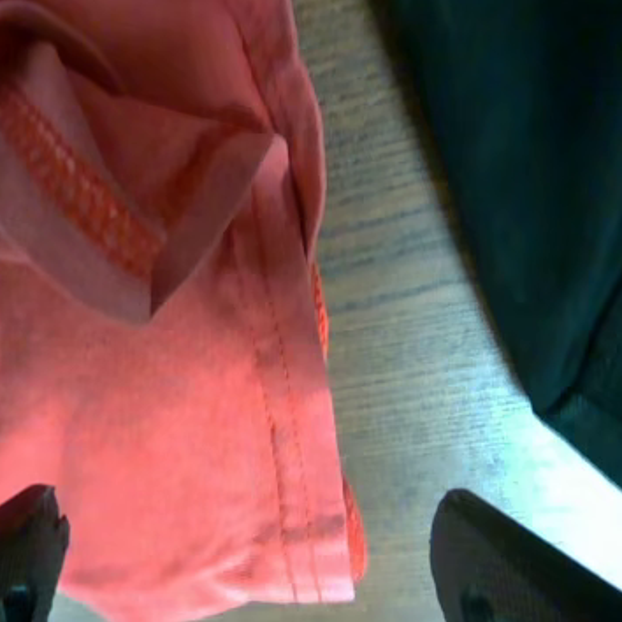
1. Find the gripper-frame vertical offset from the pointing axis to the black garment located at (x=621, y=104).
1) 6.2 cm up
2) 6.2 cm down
1)
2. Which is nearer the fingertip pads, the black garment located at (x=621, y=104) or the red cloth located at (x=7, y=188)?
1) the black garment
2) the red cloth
2)
